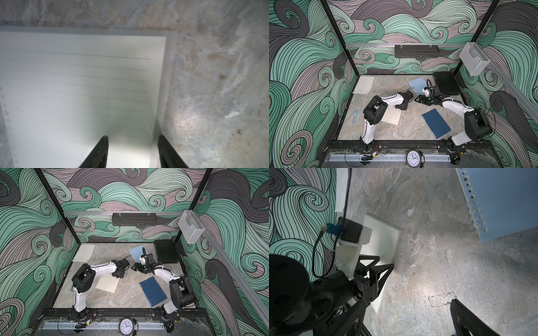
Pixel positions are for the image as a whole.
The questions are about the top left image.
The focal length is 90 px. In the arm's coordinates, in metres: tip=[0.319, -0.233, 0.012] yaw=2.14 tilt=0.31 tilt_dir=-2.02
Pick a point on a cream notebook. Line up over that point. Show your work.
Cream notebook: at (87, 87)
Spot straight below the gripper: (133, 134)
Gap right in the image ≈ -0.047 m
Gap up in the image ≈ 0.047 m
Image right, in the arm's axes = (cos(yaw), sin(yaw)) = (cos(2.14), sin(2.14)) = (-0.539, 0.842)
Image up, in the arm's axes = (-sin(yaw), cos(yaw)) = (-0.842, -0.539)
Move = gap right × image right + gap up × image up = -0.047 × (-0.539, 0.842) + 0.047 × (-0.842, -0.539) = (-0.014, -0.065) m
Target = tip + move = (0.319, -0.233) + (-0.014, -0.065) = (0.305, -0.298) m
Distance to move = √((-0.014)² + (-0.065)²) = 0.066 m
Lined up already (within 0.02 m)? 0.066 ≥ 0.02, so no
